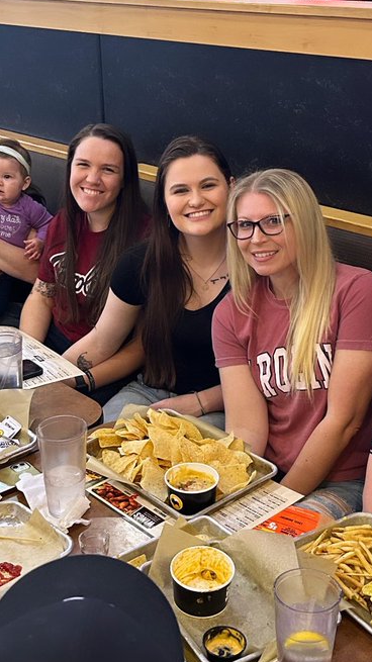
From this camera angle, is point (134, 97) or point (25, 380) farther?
point (134, 97)

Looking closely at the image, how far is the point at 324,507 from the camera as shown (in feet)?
6.41

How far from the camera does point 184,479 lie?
1733mm

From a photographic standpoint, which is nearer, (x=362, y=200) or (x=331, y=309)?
(x=331, y=309)

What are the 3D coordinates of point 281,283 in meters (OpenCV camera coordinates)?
(0.25, -0.13, 2.33)

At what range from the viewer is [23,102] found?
13.5 feet

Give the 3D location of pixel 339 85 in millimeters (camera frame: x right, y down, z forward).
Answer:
(472, -757, 2669)

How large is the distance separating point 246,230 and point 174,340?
0.59m

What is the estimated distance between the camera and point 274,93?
2.89 m

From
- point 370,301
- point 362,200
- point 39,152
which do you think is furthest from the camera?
point 39,152

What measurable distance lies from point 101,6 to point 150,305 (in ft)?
4.80

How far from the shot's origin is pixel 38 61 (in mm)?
3951

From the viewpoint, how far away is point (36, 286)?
129 inches

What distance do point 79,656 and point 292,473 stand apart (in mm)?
1602

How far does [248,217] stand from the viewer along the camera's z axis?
224cm

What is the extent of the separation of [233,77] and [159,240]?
29.1 inches

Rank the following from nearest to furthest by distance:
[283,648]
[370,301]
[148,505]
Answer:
[283,648], [148,505], [370,301]

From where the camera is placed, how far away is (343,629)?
1.38 metres

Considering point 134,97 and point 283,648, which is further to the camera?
point 134,97

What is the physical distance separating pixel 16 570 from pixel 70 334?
5.59 ft

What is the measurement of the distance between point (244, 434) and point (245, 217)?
22.3 inches

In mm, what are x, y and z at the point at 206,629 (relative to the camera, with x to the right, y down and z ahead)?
(32, 463, 1376)

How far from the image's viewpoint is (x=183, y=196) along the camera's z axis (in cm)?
256
